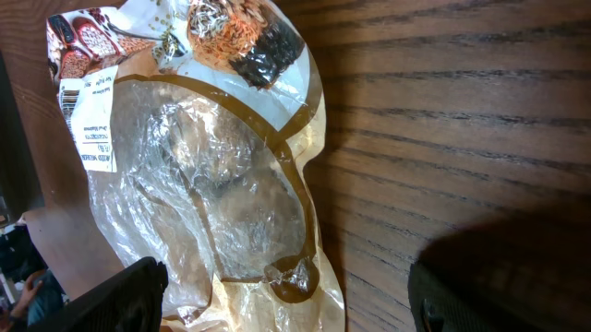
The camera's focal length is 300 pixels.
From the camera's viewpoint, the closer of the spot at pixel <317, 138> and the spot at pixel <67, 136> is the spot at pixel <317, 138>.
The actual distance between the spot at pixel <560, 287> and the spot at pixel <420, 295> is close to 1.3 inches.
In camera coordinates, the spot at pixel <477, 46> has a depth of 2.8 inches.
The camera sees the spot at pixel <416, 189> at a depth of 3.5 inches.
Looking through the camera, the spot at pixel <541, 271> is about 2.9 inches away.
From the viewpoint of this photo, the spot at pixel <560, 287> is 2.9 inches away.
Straight-line distance, the spot at pixel <477, 46> to the spot at pixel <541, 271>: 2.3 inches.
In this image, the depth of the spot at pixel <420, 295> is roughly 3.5 inches.
